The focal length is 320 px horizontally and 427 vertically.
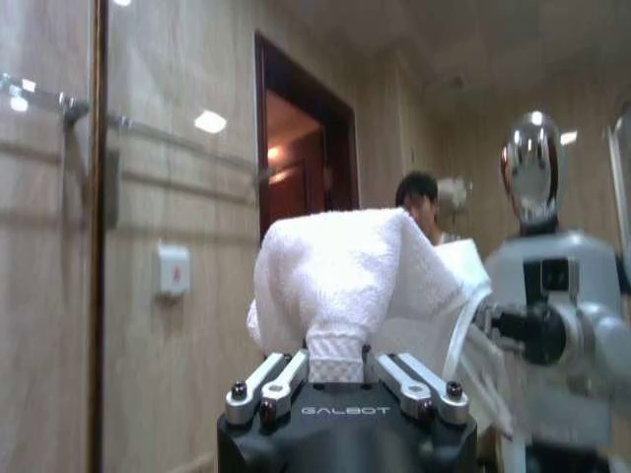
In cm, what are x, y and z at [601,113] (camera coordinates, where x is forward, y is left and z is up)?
(221.0, -196.0, 66.2)

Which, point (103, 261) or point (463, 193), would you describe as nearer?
point (103, 261)

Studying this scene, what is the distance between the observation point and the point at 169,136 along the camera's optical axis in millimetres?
1023

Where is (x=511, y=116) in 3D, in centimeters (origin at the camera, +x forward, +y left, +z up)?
(257.5, -155.3, 75.6)

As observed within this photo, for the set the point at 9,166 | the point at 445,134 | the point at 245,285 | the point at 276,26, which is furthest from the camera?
the point at 445,134

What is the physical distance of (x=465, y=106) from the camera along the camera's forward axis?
2578 millimetres

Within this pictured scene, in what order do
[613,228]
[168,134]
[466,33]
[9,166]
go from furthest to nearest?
[613,228] → [466,33] → [168,134] → [9,166]

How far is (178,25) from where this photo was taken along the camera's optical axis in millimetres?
1125

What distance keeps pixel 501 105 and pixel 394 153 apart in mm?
1245

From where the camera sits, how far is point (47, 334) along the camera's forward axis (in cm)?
75.8

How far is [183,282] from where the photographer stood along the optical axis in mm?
1009

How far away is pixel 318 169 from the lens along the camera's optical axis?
208.0 centimetres

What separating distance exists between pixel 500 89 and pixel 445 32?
2.728 ft

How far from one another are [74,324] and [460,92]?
2.520m

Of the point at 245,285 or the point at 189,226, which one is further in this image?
the point at 245,285

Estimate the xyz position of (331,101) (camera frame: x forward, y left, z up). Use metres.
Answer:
(1.859, -0.072, 0.613)

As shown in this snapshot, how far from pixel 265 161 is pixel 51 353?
0.894 m

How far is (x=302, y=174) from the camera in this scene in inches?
84.92

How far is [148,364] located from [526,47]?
7.934 feet

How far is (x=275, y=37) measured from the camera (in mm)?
1524

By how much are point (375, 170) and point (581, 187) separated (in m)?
1.534

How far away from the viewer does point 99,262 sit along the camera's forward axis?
741 millimetres

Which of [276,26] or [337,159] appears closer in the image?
[276,26]
